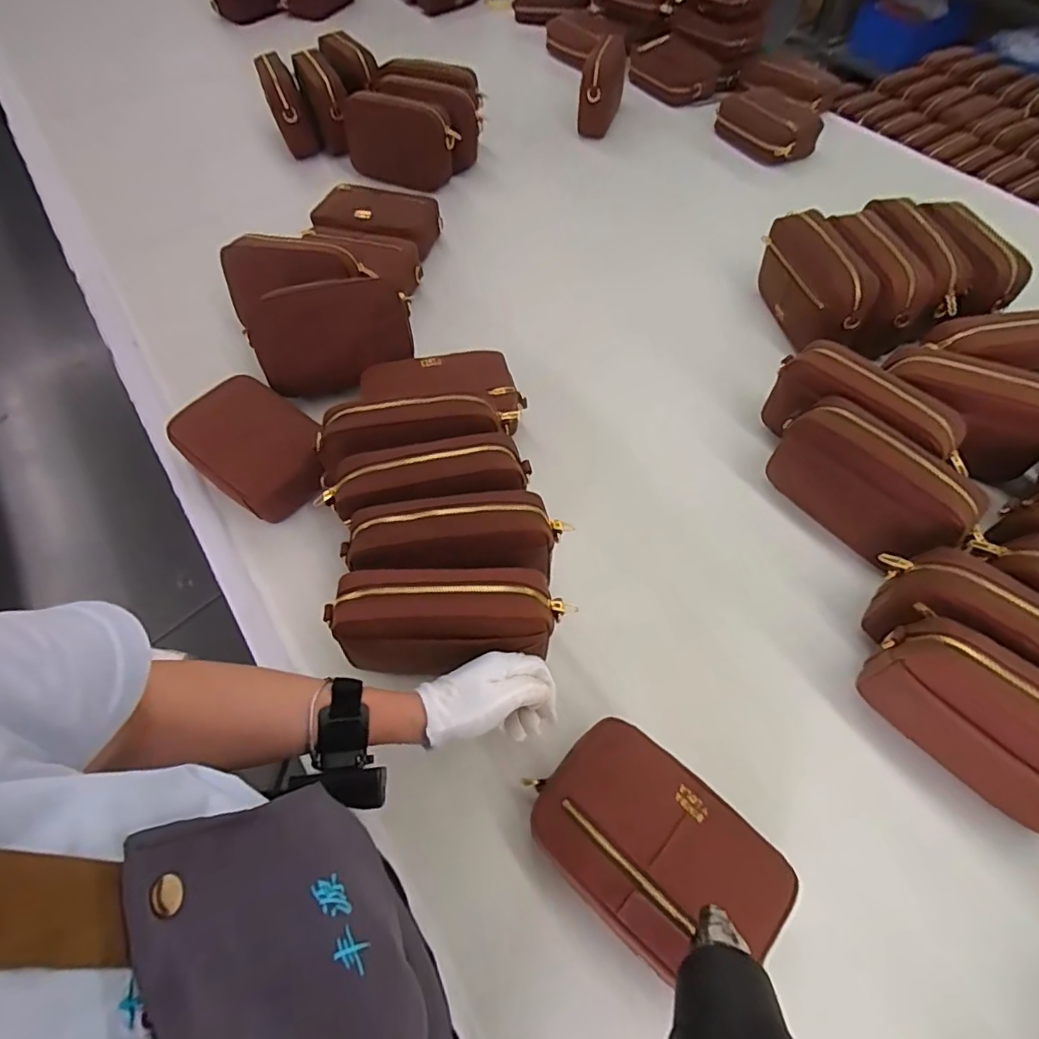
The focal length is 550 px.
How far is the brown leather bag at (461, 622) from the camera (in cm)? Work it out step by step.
Edges: (323, 609), (568, 609)
Physical size ≈ 22.5 cm
Size in pixels = 568 - 323 = 245 px
Depth = focal length × physical size / size in pixels = 550 × 22.5 / 245 = 50.5 cm
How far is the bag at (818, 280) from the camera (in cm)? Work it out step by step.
Edges: (801, 211), (800, 349)
Physical size ≈ 19.4 cm
Size in pixels = √((801 - 800)² + (349 - 211)²) = 138 px
Depth = focal length × physical size / size in pixels = 550 × 19.4 / 138 = 77.3 cm
